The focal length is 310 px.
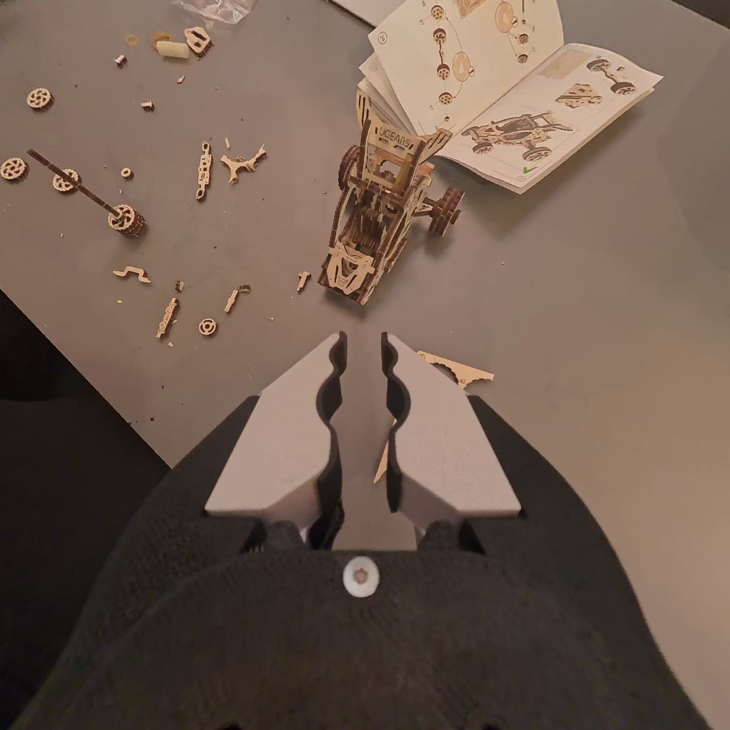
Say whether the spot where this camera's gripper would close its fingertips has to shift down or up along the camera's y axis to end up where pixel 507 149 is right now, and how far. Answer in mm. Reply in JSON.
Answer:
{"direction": "up", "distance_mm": 144}

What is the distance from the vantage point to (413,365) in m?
0.108

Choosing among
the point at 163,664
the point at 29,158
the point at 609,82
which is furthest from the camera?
the point at 29,158

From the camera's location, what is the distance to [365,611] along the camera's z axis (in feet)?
0.150

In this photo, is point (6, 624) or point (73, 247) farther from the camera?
point (73, 247)

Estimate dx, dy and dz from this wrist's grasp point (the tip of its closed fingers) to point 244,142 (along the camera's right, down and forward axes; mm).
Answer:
(-105, -179, 113)

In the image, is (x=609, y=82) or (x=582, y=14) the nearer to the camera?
(x=609, y=82)

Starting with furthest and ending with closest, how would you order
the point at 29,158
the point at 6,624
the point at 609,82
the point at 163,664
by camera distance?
the point at 29,158, the point at 609,82, the point at 6,624, the point at 163,664

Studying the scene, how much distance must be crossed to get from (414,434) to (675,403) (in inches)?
9.11

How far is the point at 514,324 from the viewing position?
0.728 ft

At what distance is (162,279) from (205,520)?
243mm

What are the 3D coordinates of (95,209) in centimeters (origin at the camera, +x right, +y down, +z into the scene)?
(-22.8, -13.1, 25.9)

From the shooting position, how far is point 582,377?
0.212m

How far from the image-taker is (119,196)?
260mm

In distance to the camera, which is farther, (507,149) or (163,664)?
(507,149)

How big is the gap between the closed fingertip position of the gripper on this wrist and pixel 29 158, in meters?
0.363

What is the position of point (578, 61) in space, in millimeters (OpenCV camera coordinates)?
(174, -248, 249)

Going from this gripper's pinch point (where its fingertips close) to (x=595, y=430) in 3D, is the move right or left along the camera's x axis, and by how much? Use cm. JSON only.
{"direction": "right", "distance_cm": 15.4}

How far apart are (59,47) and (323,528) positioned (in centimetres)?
50.3

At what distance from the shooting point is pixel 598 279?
22.6 cm

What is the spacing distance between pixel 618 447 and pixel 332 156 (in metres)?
0.307

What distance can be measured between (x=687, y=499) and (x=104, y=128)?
0.535 meters

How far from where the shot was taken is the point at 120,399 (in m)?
0.224

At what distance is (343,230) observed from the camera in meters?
0.224

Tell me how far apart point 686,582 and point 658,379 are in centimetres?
12.3

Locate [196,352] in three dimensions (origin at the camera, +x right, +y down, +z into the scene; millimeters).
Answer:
(-126, -9, 229)

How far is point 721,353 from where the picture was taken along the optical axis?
0.211 metres
